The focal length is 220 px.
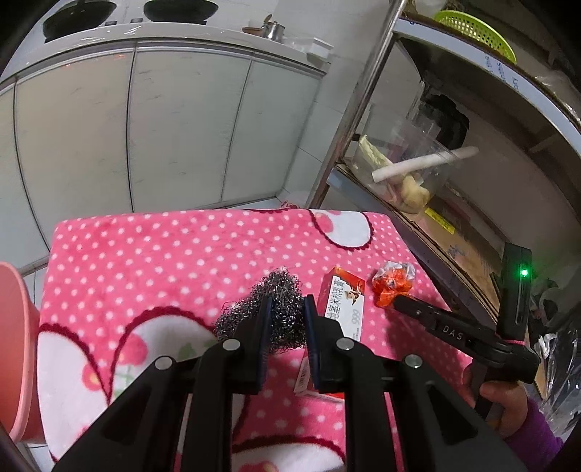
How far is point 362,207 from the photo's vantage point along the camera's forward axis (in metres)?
0.44

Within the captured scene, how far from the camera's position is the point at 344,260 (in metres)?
0.28

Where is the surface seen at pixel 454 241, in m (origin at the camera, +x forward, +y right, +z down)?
(0.386, 0.356, -0.011)

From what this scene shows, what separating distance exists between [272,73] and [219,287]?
802 mm

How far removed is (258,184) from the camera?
1043 millimetres

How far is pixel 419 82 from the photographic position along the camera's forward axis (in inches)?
18.68

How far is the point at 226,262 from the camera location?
0.730 ft

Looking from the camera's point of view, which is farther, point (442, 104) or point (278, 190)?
point (278, 190)

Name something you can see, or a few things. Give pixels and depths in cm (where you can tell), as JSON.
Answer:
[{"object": "pink bin", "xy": [15, 349]}, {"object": "steel wool scourer", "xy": [278, 309], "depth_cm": 12.6}, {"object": "pink polka-dot cloth", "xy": [163, 261], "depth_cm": 19.6}]

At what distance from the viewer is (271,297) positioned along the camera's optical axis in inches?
5.04

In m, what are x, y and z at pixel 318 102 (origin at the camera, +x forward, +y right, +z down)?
(0.854, 0.134, -0.648)

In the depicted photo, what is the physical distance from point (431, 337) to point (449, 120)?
0.53m

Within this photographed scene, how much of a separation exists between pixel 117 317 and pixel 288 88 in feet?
3.02

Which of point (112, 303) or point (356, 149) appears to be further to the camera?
point (356, 149)

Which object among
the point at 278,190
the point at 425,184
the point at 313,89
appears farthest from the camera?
the point at 278,190

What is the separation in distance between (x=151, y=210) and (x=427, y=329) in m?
0.88

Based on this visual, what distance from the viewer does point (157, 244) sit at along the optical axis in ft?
0.67

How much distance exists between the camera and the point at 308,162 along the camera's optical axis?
1.02 meters
